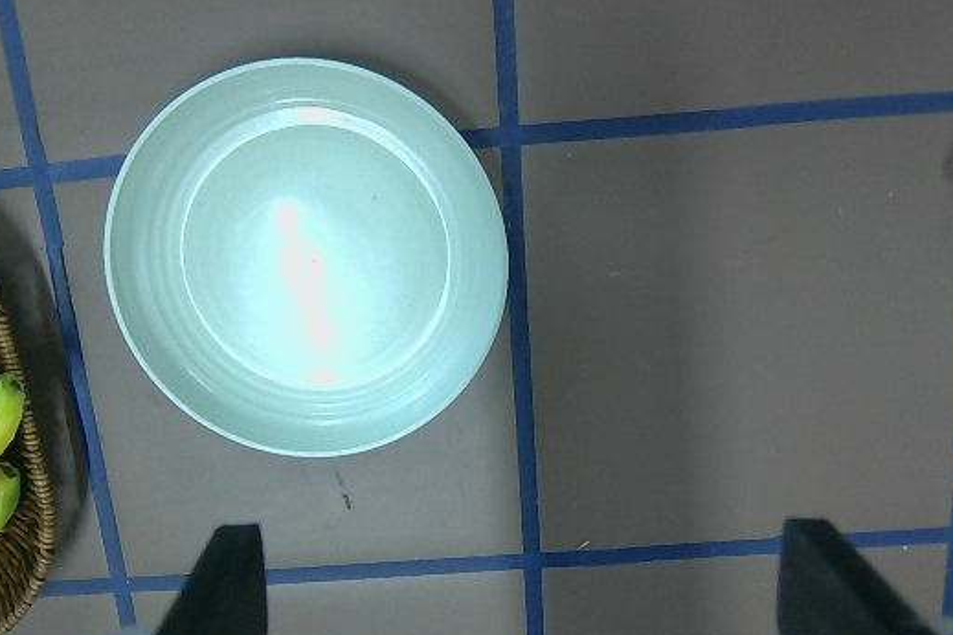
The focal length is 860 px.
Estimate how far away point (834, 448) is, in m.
0.466
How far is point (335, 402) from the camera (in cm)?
44.7
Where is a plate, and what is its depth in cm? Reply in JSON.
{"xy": [307, 233], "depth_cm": 43.0}
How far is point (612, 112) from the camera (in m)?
0.419
